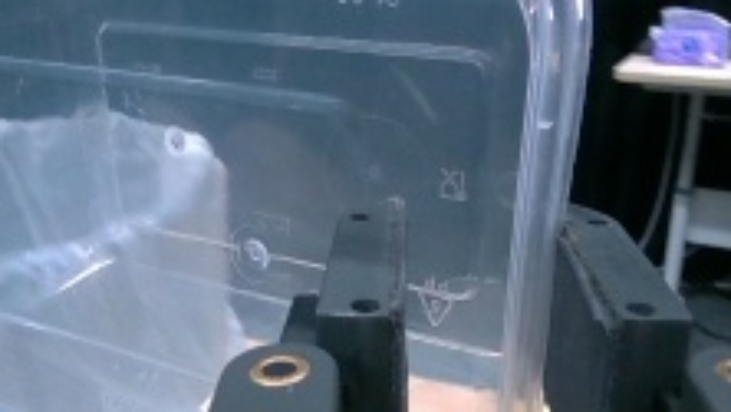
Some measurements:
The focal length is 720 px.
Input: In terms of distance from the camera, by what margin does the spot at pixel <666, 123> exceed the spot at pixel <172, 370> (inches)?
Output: Around 65.1 in
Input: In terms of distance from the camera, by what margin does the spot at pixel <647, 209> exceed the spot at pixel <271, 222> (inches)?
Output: Around 69.9 in
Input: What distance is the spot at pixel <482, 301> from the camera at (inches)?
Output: Around 5.6 in
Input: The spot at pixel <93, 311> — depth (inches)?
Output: Around 8.1 in
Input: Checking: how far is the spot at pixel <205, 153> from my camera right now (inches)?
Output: Around 7.1 in
